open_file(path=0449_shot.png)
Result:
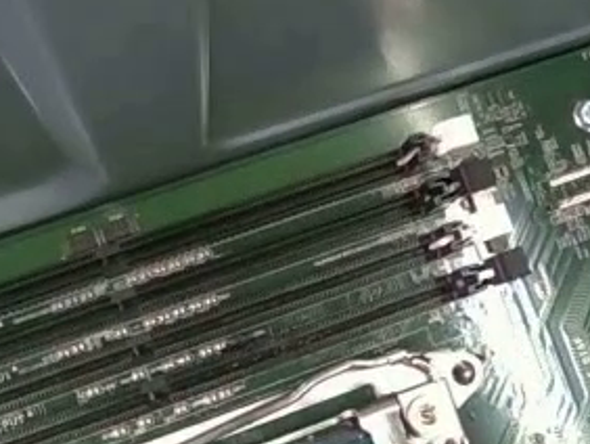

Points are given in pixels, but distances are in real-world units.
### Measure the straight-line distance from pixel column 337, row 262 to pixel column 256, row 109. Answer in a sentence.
A string stretched from pixel column 337, row 262 to pixel column 256, row 109 would measure 4.1 centimetres.

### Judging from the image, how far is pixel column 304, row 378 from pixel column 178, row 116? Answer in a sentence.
The 3D distance between pixel column 304, row 378 and pixel column 178, row 116 comes to 6.5 centimetres.

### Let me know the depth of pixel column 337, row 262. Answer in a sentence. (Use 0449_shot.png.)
The range from the camera to pixel column 337, row 262 is 18.6 centimetres.

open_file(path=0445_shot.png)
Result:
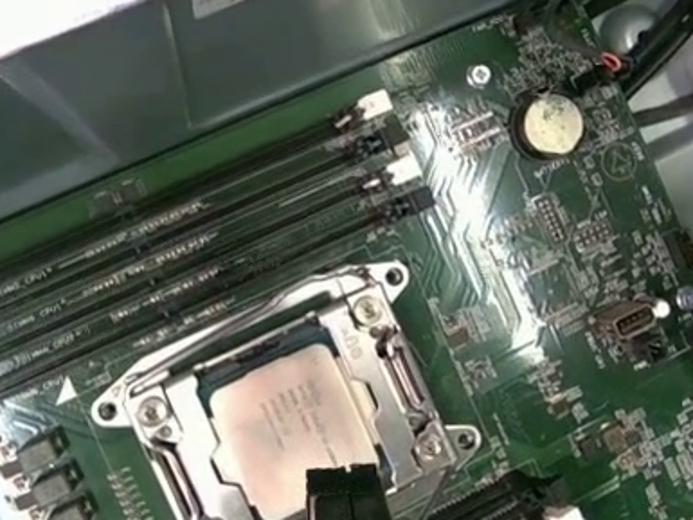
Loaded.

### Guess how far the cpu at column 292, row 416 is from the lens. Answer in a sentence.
As far as I can tell, the cpu at column 292, row 416 is 21.0 centimetres from the camera.

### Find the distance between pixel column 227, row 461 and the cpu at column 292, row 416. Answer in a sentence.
The estimated distance from the cpu at column 292, row 416 to pixel column 227, row 461 is 2.3 centimetres.

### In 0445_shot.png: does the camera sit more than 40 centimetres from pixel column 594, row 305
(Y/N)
N

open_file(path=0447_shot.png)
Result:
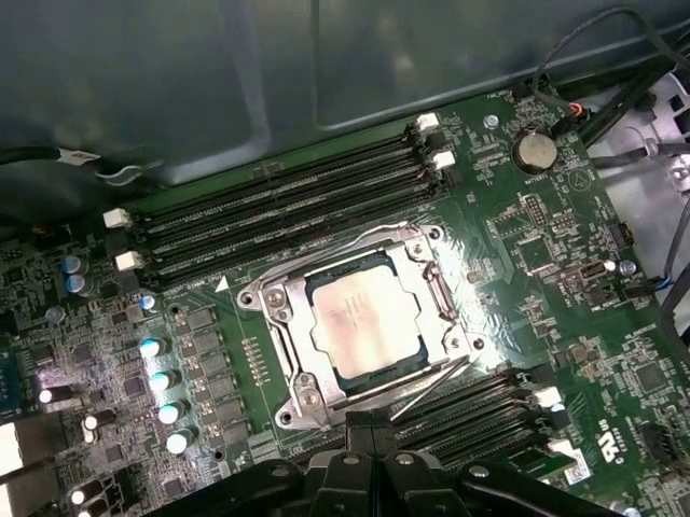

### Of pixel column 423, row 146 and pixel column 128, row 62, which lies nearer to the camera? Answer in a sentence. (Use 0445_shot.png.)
From the camera's viewpoint, the closer of pixel column 423, row 146 and pixel column 128, row 62 is pixel column 128, row 62.

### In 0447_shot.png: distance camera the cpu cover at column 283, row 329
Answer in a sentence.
The cpu cover at column 283, row 329 appears at a camera distance of 19.0 centimetres.

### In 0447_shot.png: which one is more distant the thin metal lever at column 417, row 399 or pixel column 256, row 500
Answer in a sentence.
Of the pair the thin metal lever at column 417, row 399 and pixel column 256, row 500, the one farther out is the thin metal lever at column 417, row 399.

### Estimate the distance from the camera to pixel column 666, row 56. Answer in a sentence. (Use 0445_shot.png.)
The range from the camera to pixel column 666, row 56 is 24.8 centimetres.

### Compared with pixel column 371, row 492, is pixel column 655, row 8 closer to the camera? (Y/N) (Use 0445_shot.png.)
N

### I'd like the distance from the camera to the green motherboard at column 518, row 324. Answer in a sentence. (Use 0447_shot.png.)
The range from the camera to the green motherboard at column 518, row 324 is 20.3 centimetres.

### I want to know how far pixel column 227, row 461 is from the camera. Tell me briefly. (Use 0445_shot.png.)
The scene depth at pixel column 227, row 461 is 20.8 centimetres.

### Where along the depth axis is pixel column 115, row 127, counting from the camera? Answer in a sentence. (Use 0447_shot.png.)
In camera coordinates, pixel column 115, row 127 has a depth of 15.5 centimetres.

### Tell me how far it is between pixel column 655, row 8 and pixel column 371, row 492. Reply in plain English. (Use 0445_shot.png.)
Straight-line distance, pixel column 655, row 8 to pixel column 371, row 492: 20.6 centimetres.

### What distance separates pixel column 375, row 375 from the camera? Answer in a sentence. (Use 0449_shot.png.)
The distance from the camera to pixel column 375, row 375 is 18.2 centimetres.

